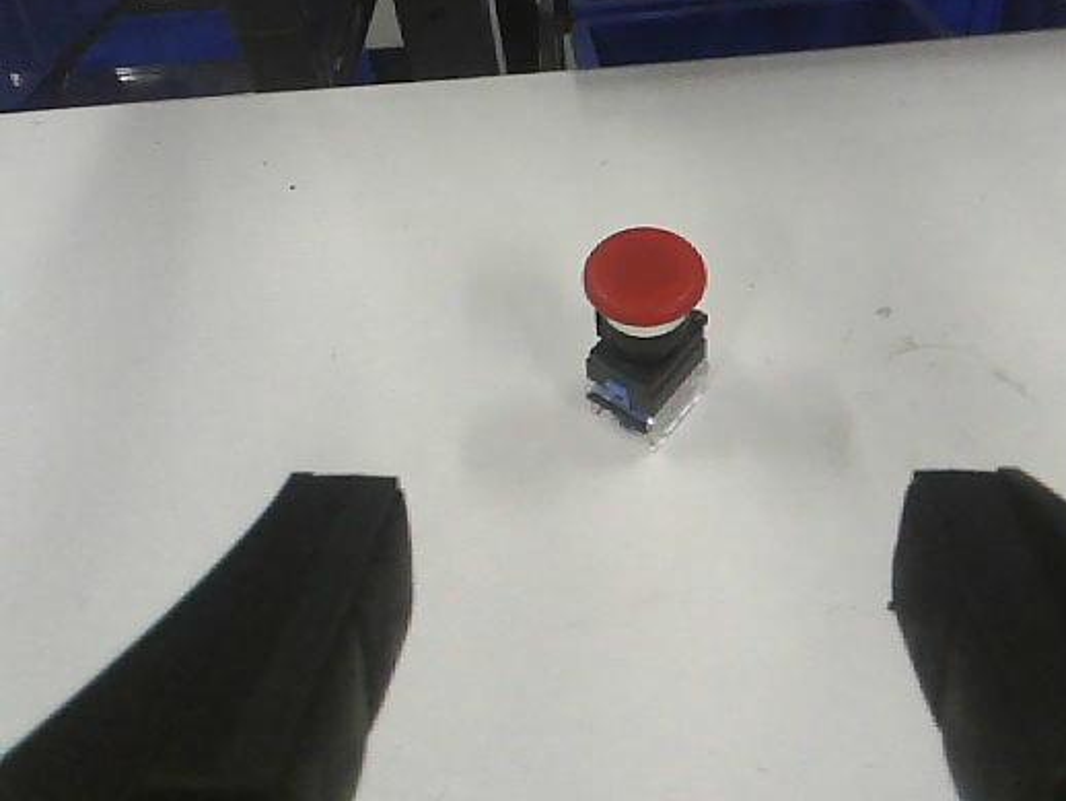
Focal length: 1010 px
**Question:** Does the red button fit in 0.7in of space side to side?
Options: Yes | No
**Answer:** No

